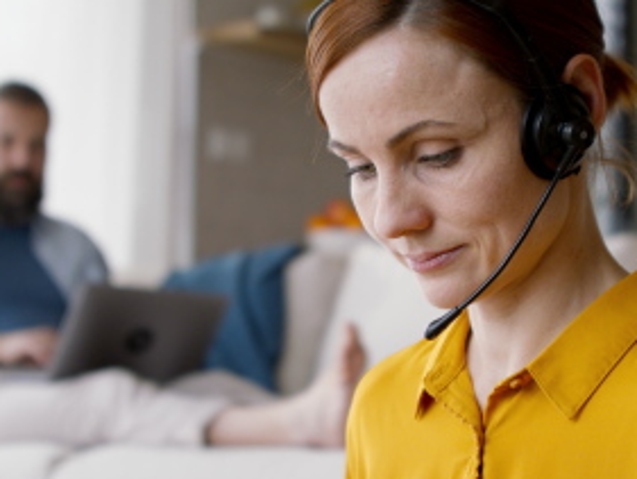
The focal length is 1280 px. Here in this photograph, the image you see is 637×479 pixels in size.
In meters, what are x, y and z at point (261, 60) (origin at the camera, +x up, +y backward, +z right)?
(0.68, -4.93, -0.22)

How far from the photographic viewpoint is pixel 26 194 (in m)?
2.95

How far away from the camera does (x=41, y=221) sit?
120 inches

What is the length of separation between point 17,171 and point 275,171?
6.79 feet

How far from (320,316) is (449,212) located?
2193 millimetres

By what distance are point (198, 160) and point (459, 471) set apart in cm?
386

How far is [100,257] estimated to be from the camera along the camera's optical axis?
10.1 ft

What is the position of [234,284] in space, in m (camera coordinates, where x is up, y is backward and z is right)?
(-0.11, -3.00, -0.20)

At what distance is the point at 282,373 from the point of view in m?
2.97

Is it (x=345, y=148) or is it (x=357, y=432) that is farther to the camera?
(x=357, y=432)

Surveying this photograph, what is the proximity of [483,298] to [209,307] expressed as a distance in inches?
69.6

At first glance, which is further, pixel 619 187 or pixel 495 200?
pixel 619 187

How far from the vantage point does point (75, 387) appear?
2505 millimetres

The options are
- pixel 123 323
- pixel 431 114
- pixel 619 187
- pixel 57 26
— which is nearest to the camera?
pixel 431 114

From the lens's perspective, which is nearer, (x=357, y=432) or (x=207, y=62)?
(x=357, y=432)

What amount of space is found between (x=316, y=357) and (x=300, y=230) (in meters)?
2.02

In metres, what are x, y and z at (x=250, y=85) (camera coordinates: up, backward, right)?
(0.58, -4.88, -0.26)

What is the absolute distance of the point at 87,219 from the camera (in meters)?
4.28

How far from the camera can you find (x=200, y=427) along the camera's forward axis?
2351 millimetres

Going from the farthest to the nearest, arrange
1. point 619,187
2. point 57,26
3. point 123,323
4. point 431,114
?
point 57,26 > point 123,323 > point 619,187 > point 431,114

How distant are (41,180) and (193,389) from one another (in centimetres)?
67

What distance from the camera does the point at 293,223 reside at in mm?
4972

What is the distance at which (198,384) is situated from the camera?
8.76 ft
